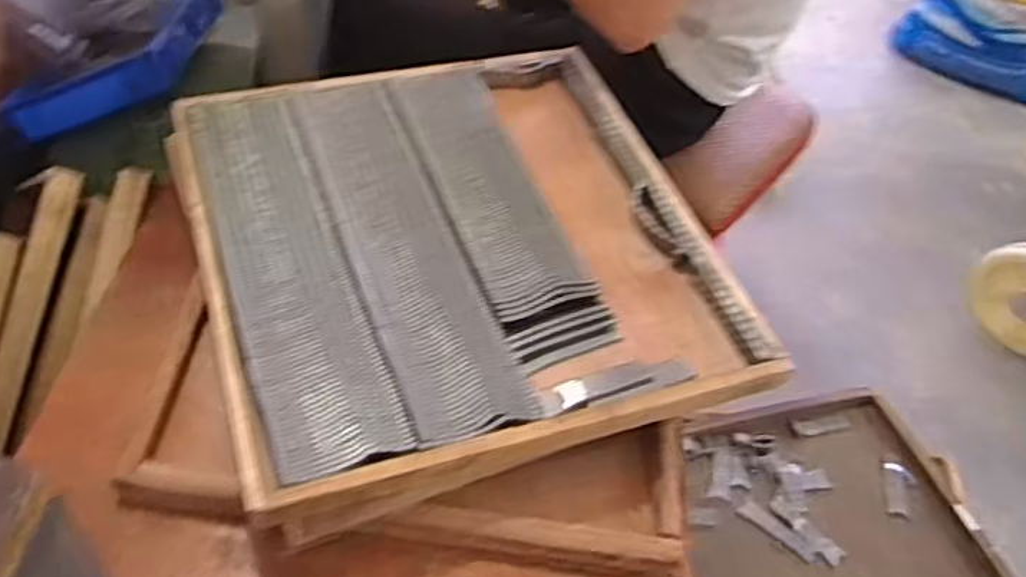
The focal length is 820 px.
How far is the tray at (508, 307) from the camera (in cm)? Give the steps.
Opposite edges: (234, 467), (785, 349)
Actual size ≈ 46.3 cm
Size in pixels = √((785 − 234)² + (467 − 349)²) = 563 px
Distance from the camera = focal length × actual size ÷ size in pixels = 820 × 46.3 ÷ 563 = 67.4 cm
